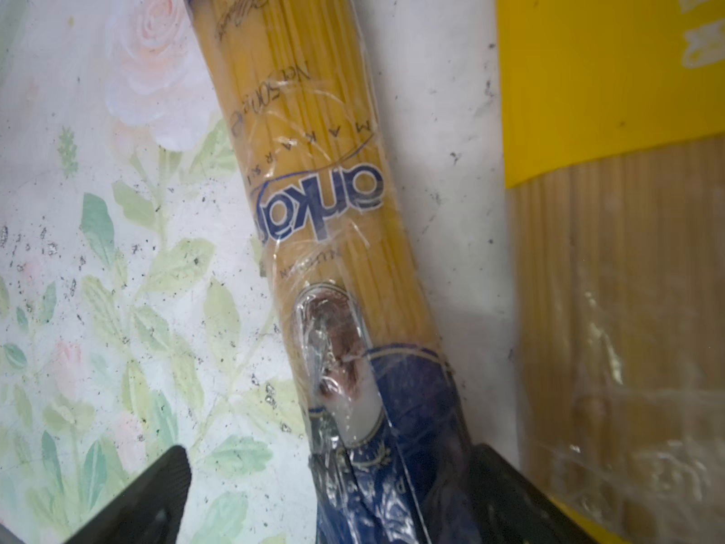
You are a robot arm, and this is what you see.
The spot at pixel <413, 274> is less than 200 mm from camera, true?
Yes.
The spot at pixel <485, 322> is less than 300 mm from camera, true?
Yes.
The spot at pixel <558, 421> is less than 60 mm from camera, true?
No.
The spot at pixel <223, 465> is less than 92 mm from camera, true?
No.
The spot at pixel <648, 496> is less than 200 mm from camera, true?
Yes.
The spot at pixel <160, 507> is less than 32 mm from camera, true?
No.
